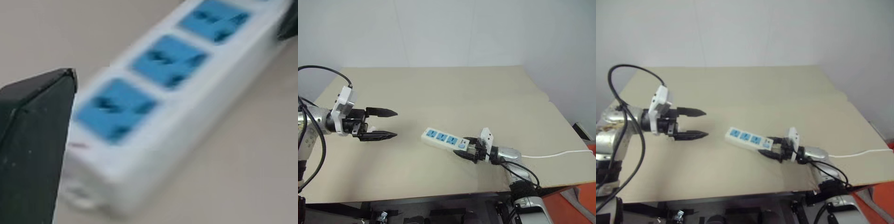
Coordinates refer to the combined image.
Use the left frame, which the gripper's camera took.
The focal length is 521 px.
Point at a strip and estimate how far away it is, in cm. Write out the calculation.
Position in the image: (174, 83)
Opposite edges: (140, 40), (221, 117)
Size in pixels = sqrt((221 - 140)^2 + (117 - 40)^2) = 112 px
True size ≈ 6.4 cm
Depth = focal length * true size / size in pixels = 521 * 6.4 / 112 = 29.8 cm
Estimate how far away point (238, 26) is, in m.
0.30
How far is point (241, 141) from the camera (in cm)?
27.4
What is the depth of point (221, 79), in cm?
27.7
